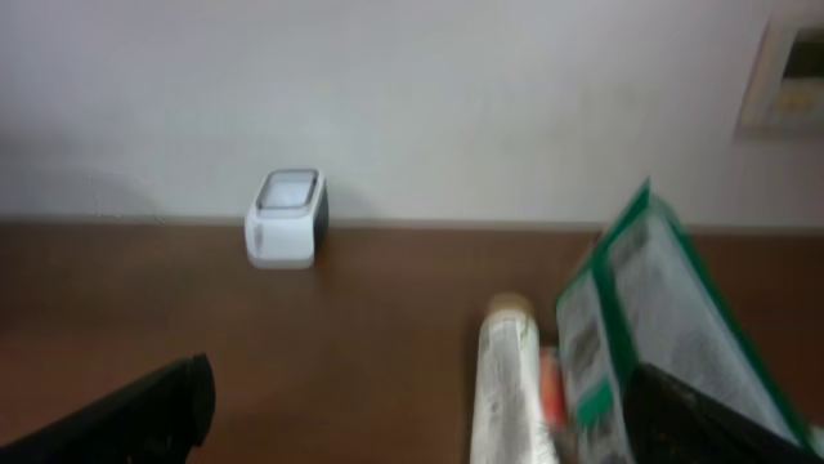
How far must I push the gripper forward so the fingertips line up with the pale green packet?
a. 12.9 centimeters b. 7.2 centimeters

a

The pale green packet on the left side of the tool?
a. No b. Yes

a

